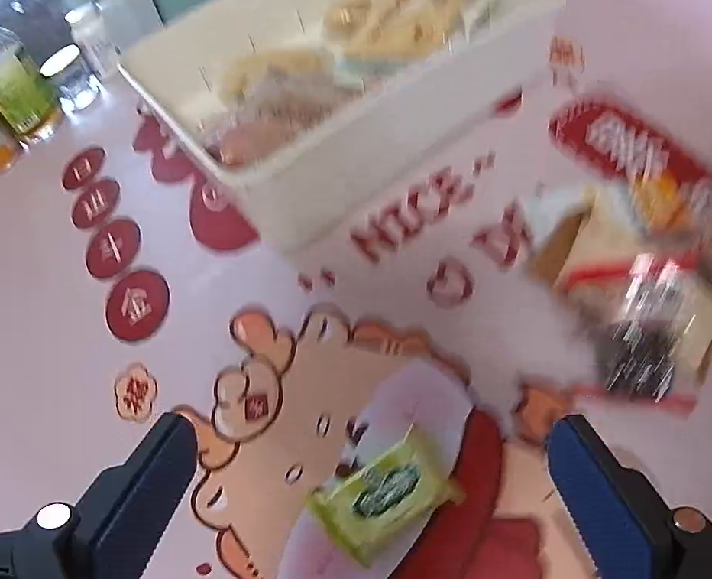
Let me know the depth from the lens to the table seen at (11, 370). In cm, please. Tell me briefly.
Roughly 30 centimetres.

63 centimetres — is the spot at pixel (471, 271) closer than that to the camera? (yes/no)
Yes.

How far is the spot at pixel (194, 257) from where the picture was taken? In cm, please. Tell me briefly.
Around 32 centimetres.

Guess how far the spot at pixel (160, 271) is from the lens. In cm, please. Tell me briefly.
About 32 centimetres from the camera.

